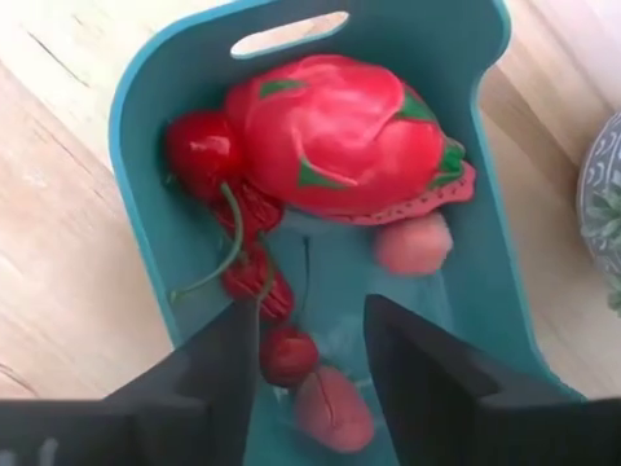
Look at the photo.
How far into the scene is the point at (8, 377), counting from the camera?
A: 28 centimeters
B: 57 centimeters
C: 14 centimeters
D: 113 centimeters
C
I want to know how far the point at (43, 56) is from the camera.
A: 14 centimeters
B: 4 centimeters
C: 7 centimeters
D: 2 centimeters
A
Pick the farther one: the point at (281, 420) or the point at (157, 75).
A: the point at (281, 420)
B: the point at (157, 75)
A
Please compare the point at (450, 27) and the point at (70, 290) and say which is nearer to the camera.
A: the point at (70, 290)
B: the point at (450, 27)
B
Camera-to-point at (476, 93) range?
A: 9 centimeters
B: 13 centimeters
B
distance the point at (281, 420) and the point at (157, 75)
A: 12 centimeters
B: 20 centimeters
A
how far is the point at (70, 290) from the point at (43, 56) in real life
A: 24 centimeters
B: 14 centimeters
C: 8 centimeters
C
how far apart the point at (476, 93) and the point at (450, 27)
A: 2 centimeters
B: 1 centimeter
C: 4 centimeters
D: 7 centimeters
A
